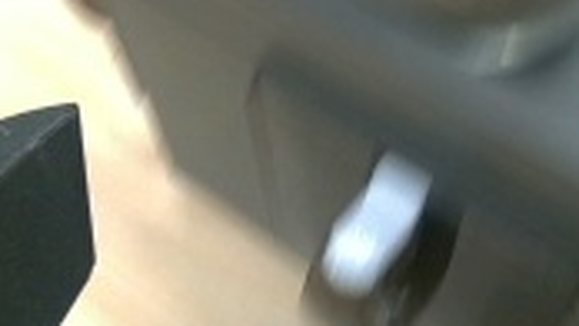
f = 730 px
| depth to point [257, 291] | 291 millimetres |
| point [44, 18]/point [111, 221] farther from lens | point [44, 18] |
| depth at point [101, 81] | 358 millimetres |
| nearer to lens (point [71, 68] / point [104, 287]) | point [104, 287] |
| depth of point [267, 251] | 300 millimetres |
